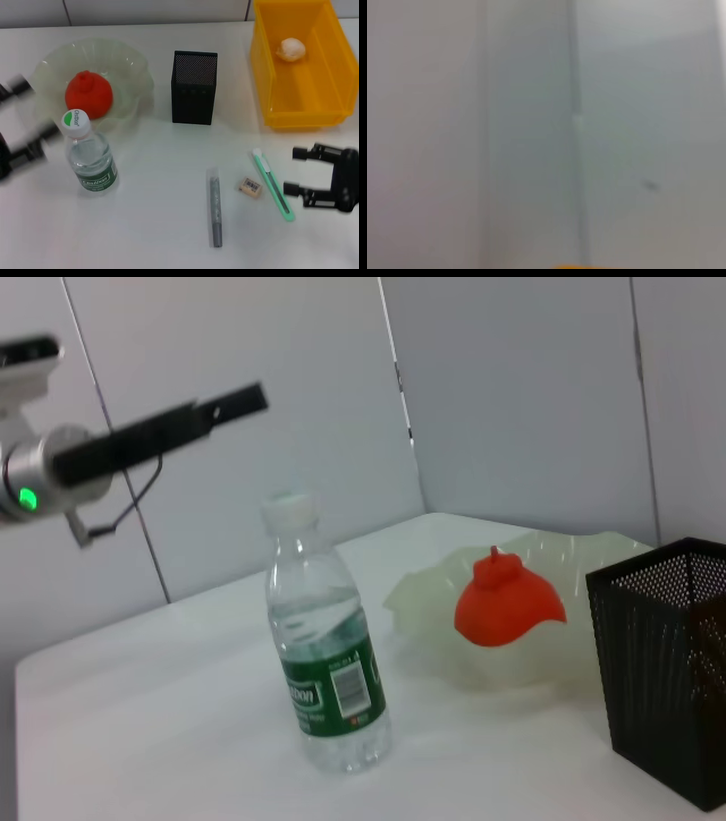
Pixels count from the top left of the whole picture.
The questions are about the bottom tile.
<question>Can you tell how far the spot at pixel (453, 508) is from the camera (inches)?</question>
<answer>39.4 in</answer>
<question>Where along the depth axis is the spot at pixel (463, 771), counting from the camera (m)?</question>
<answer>0.414 m</answer>
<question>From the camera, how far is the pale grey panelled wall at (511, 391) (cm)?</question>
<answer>81.0 cm</answer>
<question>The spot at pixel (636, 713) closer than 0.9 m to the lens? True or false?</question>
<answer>True</answer>
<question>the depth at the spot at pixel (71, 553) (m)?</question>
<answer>0.843 m</answer>
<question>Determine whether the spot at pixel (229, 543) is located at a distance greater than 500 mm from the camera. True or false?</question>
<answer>True</answer>
